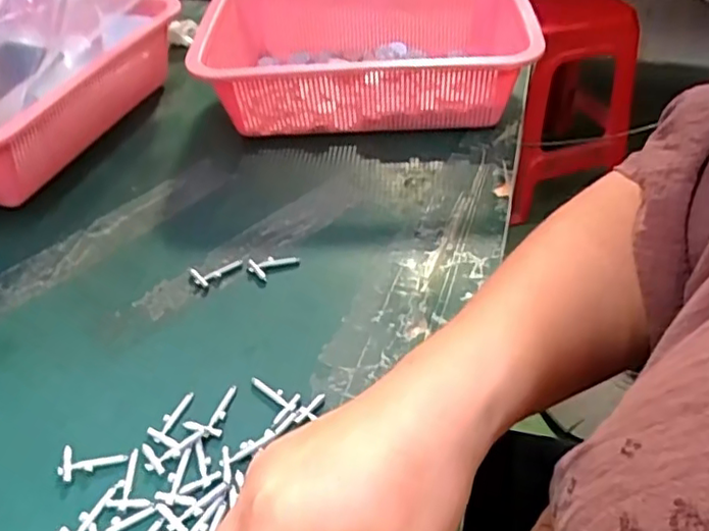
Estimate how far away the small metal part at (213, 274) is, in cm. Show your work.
Edges: (189, 277), (241, 268)
True span ≈ 3.9 cm
Span in pixels = √((241 − 189)² + (277 − 268)²) = 53 px
Focal length ≈ 640 px
Depth = focal length × true span / span in pixels = 640 × 3.9 / 53 = 47.1 cm
